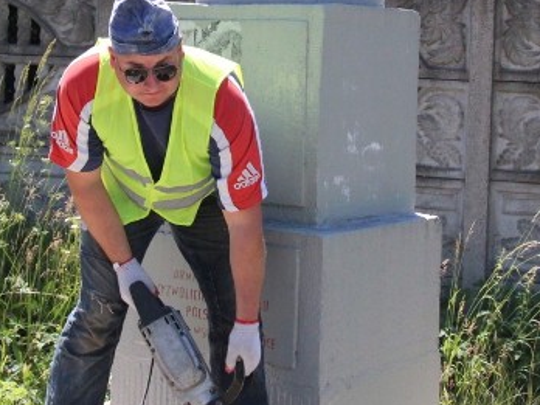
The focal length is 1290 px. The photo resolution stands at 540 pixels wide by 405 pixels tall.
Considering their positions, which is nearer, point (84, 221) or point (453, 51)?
point (84, 221)

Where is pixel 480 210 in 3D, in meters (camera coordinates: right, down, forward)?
(1.22, 0.04, 7.58)

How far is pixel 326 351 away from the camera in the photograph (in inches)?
184

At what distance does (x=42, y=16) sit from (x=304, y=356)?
447cm

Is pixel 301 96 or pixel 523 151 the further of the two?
pixel 523 151

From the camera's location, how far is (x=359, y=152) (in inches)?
193

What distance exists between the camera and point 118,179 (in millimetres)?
4502

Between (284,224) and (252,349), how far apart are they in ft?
1.93

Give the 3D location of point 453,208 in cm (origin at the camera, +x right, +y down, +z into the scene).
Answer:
(108, 3, 766)

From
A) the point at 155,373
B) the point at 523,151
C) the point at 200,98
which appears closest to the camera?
the point at 200,98

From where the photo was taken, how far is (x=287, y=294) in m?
4.68

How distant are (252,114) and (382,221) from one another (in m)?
0.90

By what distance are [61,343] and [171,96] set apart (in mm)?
1032

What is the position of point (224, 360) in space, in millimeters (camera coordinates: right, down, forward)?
(-164, 560, 4625)

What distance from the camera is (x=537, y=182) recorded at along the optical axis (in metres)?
7.51

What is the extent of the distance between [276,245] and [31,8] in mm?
4344

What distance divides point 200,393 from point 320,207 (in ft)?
2.73

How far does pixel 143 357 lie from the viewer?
5063 mm

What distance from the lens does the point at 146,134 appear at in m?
4.34

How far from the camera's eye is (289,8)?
4.68 meters

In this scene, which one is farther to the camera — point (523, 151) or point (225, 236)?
point (523, 151)

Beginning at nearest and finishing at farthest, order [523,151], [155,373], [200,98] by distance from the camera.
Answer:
1. [200,98]
2. [155,373]
3. [523,151]

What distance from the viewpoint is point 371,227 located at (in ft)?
16.0
